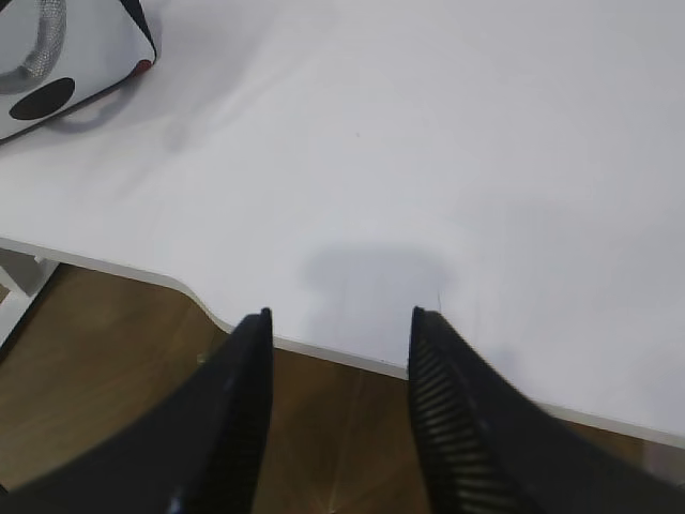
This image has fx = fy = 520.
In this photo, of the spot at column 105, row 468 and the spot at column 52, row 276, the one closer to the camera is the spot at column 105, row 468.
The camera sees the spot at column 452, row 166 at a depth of 43.3 centimetres.
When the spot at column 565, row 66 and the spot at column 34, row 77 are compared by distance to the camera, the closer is the spot at column 34, row 77.
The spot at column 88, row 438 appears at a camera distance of 111.5 centimetres.
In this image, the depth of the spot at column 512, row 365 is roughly 33.1 centimetres.
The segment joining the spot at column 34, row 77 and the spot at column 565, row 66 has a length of 45.6 centimetres.
